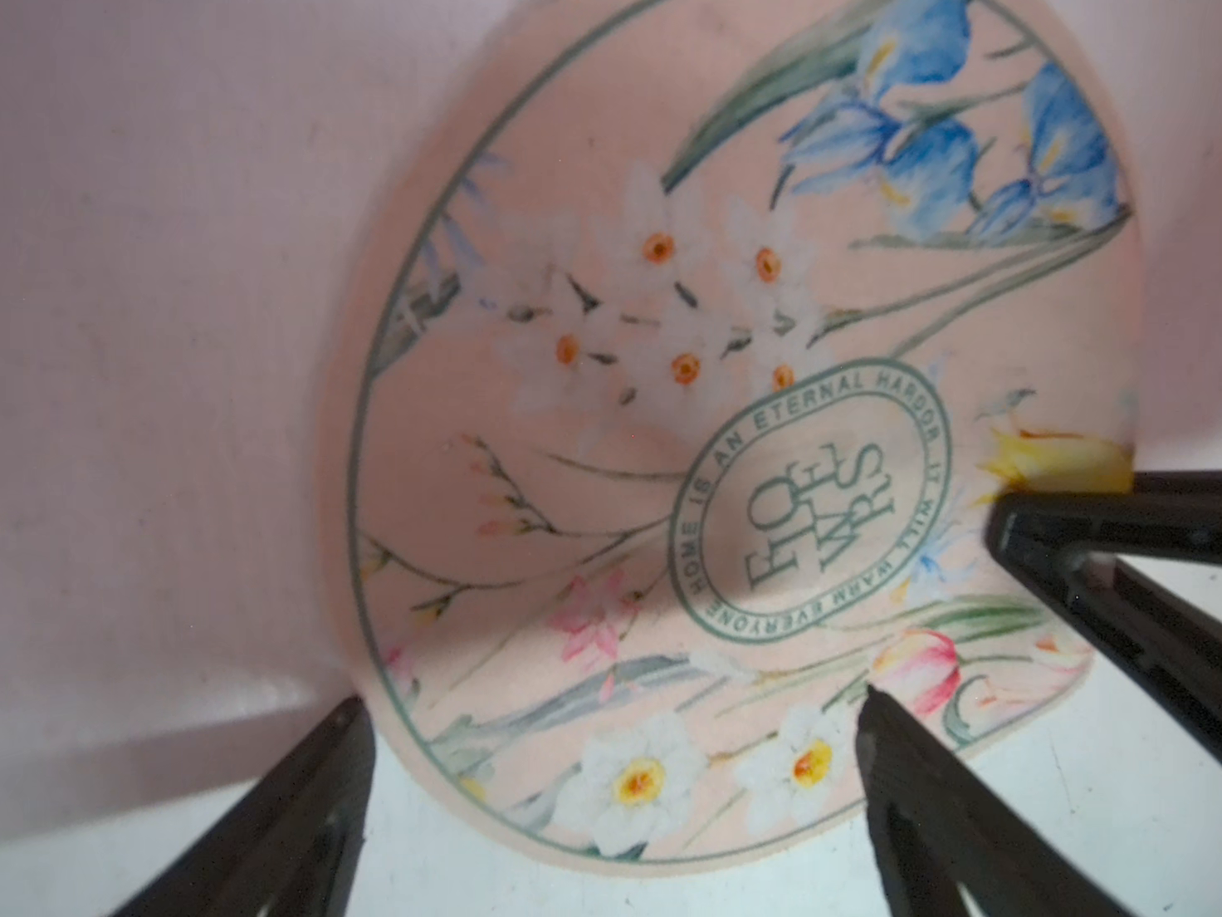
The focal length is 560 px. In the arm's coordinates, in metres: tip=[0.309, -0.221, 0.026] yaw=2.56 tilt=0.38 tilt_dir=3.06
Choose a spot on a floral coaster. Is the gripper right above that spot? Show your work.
Floral coaster: pixel (743, 299)
Where the gripper would land: (588, 683)
Error right in the image: about 0.027 m
Error up in the image: about 0.067 m
Image right, in the arm's axes = (cos(yaw), sin(yaw)) = (cos(2.56), sin(2.56)) = (-0.836, 0.549)
Image up, in the arm's axes = (-sin(yaw), cos(yaw)) = (-0.549, -0.836)
Move = error right * image right + error up * image up = 0.027 * (-0.836, 0.549) + 0.067 * (-0.549, -0.836) = (-0.059, -0.041) m
New position = tip + move = (0.309, -0.221) + (-0.059, -0.041) = (0.250, -0.262) m
Distance to move = sqrt((-0.059)^2 + (-0.041)^2) = 0.072 m
Lined up (within 0.02 m)? 0.072 >= 0.02, so no
